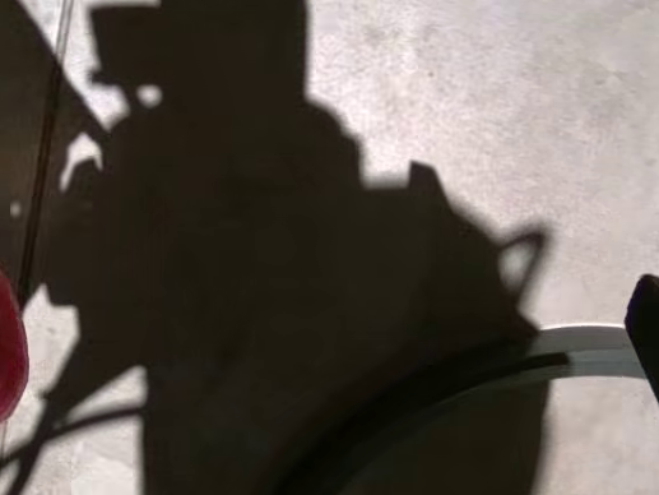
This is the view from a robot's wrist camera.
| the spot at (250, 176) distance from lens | 10.9 inches |
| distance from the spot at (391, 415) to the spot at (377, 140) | 3.8 inches |
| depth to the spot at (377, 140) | 11.1 inches |
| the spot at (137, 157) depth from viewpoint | 10.7 inches |
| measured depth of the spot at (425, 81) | 11.1 inches |
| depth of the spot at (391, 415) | 11.5 inches |
